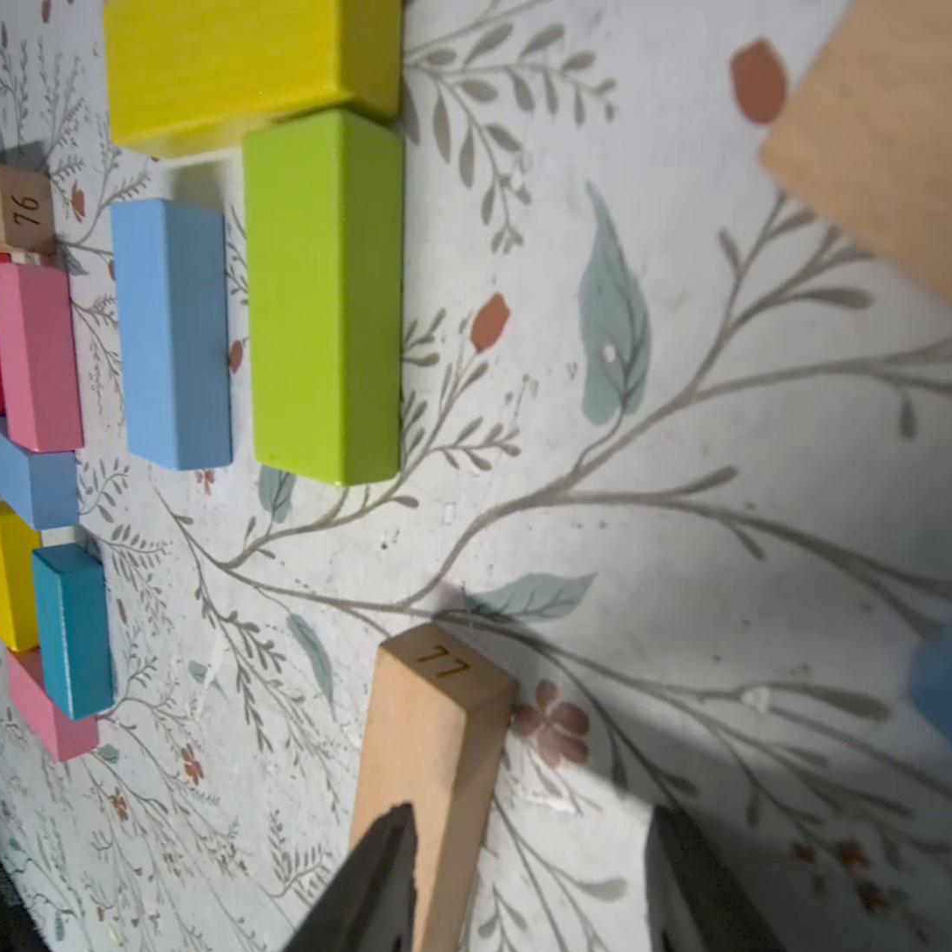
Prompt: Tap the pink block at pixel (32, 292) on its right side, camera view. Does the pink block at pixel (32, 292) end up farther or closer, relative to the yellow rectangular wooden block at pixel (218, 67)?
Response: Farther.

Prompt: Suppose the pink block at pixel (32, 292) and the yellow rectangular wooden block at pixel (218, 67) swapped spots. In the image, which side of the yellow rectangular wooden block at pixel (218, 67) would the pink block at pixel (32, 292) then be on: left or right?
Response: Right.

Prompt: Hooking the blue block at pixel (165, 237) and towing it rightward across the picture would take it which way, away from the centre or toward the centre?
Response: Toward the centre.

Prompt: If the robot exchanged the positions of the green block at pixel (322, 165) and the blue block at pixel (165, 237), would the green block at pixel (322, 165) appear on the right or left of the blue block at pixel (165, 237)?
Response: Left.

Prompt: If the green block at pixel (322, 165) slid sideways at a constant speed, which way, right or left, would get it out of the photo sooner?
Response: Left.

